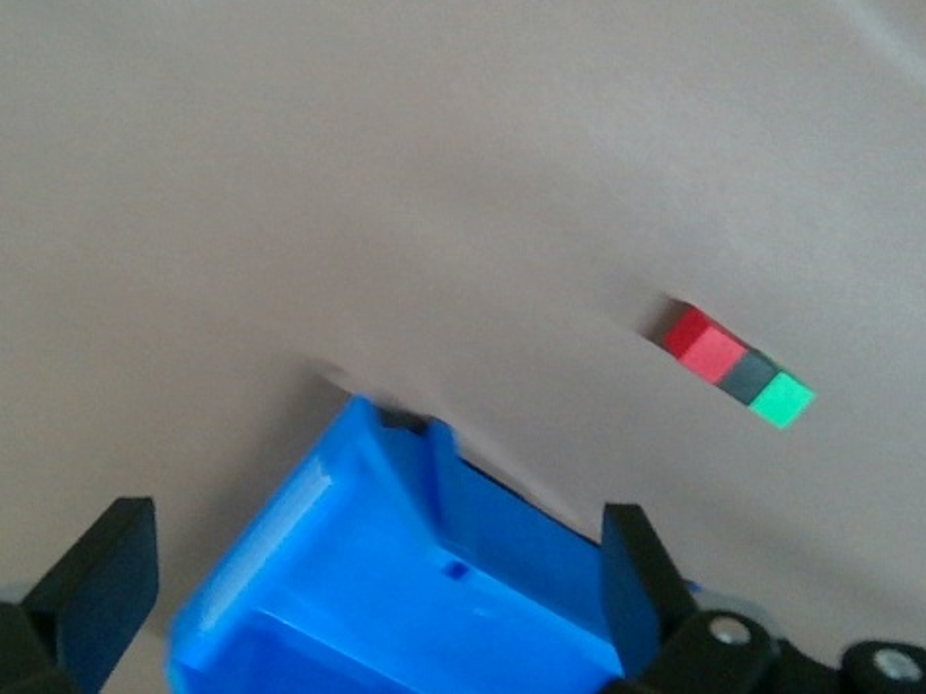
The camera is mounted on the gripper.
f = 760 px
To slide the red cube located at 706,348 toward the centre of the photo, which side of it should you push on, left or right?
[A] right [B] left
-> [A] right
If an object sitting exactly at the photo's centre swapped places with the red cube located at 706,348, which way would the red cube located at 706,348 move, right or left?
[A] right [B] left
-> [B] left
